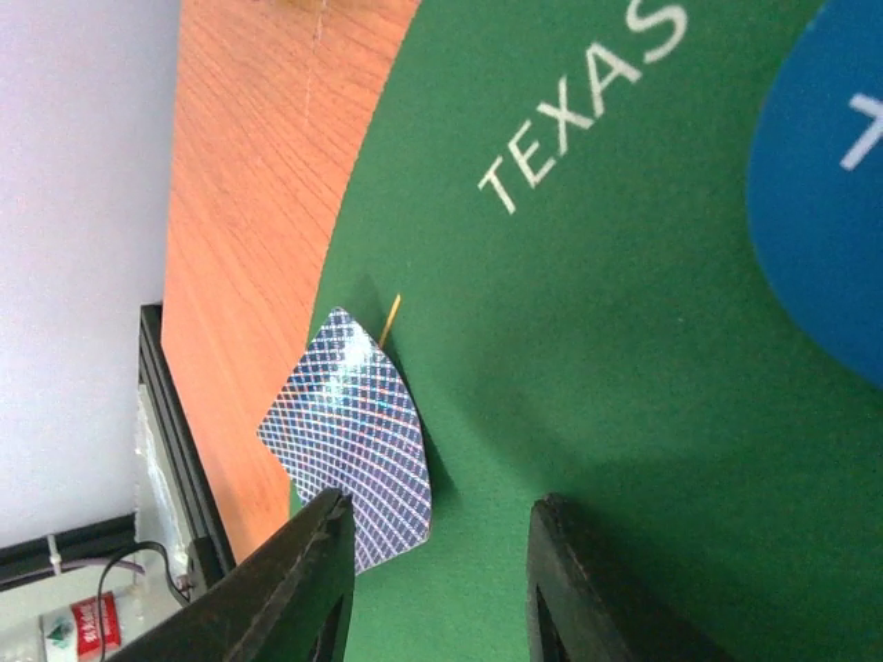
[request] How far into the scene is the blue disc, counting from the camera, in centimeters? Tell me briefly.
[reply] Around 5.7 cm.
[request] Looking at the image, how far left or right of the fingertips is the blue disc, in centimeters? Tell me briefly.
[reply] 3.9 cm to the right or so.
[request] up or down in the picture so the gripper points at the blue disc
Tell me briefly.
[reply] I'd say up.
